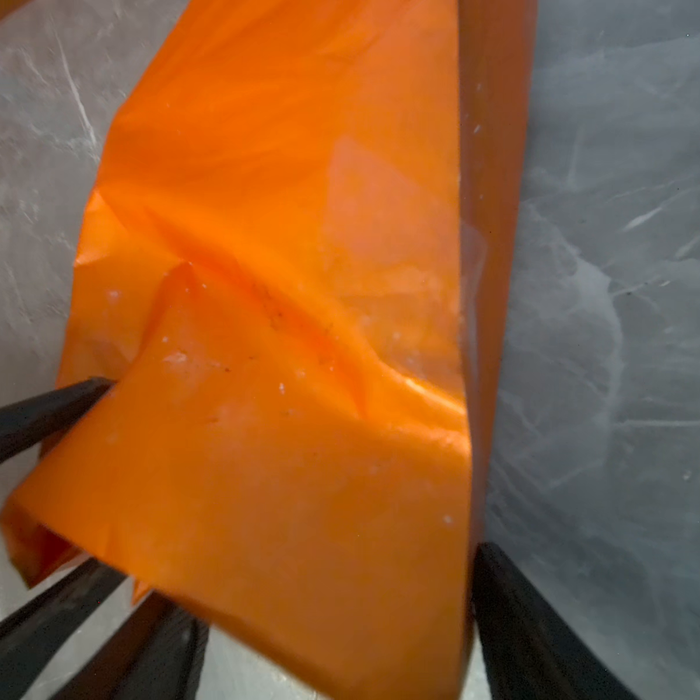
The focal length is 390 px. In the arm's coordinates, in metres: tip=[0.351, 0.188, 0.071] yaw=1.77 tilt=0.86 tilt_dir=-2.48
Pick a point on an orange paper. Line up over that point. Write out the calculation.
Orange paper: at (297, 246)
Spot straight below the gripper: (337, 562)
Gap right in the image ≈ 0.005 m (measured in the arm's xy plane; from this camera angle, the point appears left of the landing spot)
Gap up in the image ≈ 0.064 m
Image right, in the arm's axes = (cos(yaw), sin(yaw)) = (cos(1.77), sin(1.77)) = (-0.198, 0.980)
Image up, in the arm's axes = (-sin(yaw), cos(yaw)) = (-0.980, -0.198)
Move = gap right * image right + gap up * image up = 0.005 * (-0.198, 0.980) + 0.064 * (-0.980, -0.198) = (-0.064, -0.008) m
Goal = tip + move = (0.351, 0.188) + (-0.064, -0.008) = (0.287, 0.180) m
Distance to move = sqrt((-0.064)^2 + (-0.008)^2) = 0.064 m
Lined up to begin with (within 0.02 m)? 0.064 >= 0.02, so no
